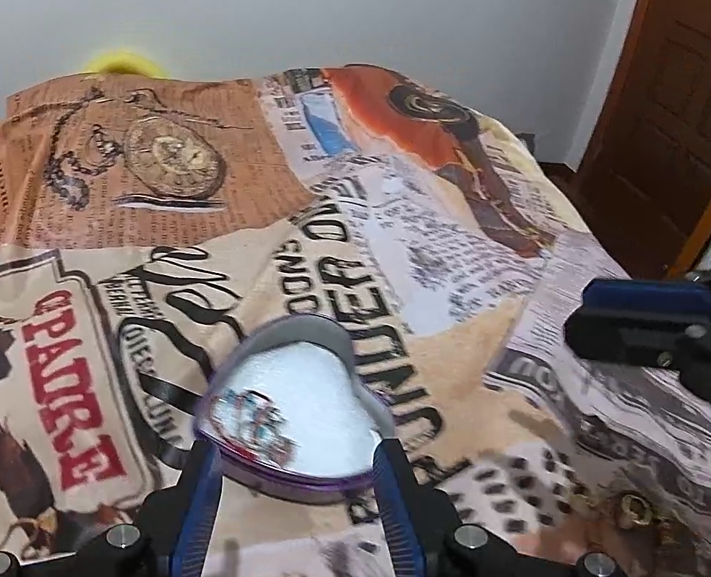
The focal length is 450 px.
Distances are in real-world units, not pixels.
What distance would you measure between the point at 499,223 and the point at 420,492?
45.0 cm

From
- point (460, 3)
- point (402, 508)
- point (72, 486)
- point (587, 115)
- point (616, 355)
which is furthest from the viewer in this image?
point (587, 115)

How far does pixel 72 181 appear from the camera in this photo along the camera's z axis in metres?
0.383

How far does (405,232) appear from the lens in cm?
38.5

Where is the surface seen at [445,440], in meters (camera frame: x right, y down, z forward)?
(0.051, 0.082, 0.230)

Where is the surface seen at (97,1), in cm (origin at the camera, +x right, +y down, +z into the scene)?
(-66.5, -82.9, 88.4)

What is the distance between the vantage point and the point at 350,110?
68.4 centimetres

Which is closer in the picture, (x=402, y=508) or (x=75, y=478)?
(x=402, y=508)

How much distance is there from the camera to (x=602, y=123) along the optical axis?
1.847 m

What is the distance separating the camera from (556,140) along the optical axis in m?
2.031

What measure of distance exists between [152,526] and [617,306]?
0.545 feet

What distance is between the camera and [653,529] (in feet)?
0.574

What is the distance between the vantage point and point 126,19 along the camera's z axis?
0.966 m

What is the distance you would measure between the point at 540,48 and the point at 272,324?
6.336 feet

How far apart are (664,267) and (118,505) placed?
2.129 m

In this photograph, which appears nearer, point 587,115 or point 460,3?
point 460,3

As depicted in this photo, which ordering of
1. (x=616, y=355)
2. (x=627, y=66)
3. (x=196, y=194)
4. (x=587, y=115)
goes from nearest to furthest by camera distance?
(x=616, y=355) < (x=196, y=194) < (x=627, y=66) < (x=587, y=115)

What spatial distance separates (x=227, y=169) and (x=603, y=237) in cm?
202.3

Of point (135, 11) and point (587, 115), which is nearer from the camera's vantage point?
point (135, 11)

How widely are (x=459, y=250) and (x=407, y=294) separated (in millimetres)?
69

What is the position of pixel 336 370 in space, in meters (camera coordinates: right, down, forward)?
(-0.010, 0.045, 0.243)

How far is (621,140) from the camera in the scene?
177.3cm

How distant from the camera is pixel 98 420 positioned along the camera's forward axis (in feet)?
0.655
